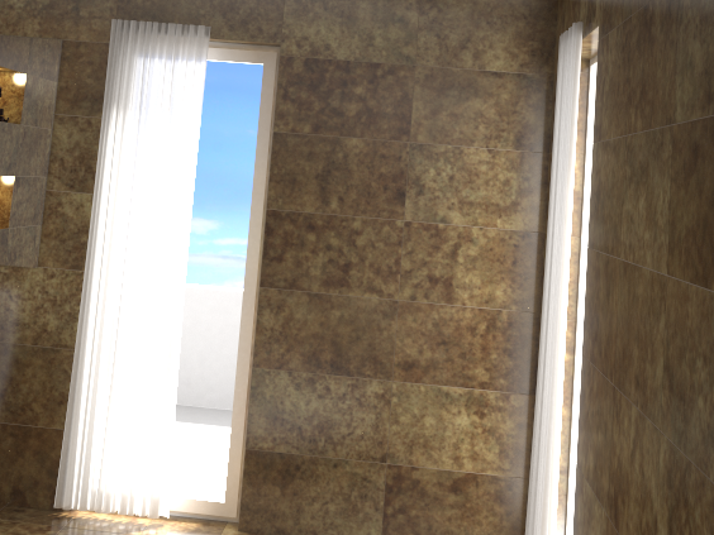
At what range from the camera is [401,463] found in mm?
5138

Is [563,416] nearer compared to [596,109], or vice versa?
[596,109]

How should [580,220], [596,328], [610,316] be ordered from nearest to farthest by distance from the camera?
[610,316] < [596,328] < [580,220]

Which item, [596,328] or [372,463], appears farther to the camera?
[372,463]

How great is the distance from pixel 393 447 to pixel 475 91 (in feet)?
5.35

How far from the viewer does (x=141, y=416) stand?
16.9ft

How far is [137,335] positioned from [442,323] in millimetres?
1385

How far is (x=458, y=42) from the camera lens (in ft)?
16.4

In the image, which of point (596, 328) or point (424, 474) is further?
point (424, 474)

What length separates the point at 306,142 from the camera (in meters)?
5.06

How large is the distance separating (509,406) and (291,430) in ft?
3.21

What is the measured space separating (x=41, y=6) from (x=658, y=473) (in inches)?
144

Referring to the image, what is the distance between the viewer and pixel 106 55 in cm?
507

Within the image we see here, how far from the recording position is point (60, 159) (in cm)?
512

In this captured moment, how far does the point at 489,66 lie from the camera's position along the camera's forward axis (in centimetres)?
499

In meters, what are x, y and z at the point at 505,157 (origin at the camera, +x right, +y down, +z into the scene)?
(0.68, -0.50, 5.02)

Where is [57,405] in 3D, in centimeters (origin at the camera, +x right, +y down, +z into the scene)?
(-137, 62, 520)

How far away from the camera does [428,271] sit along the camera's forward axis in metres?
5.07

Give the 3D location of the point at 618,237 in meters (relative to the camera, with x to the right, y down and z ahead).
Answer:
(0.77, -0.09, 3.29)

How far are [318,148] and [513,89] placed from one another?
938mm

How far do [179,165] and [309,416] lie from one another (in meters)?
1.28

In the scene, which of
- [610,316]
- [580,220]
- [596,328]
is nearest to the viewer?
[610,316]

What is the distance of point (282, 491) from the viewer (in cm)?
518
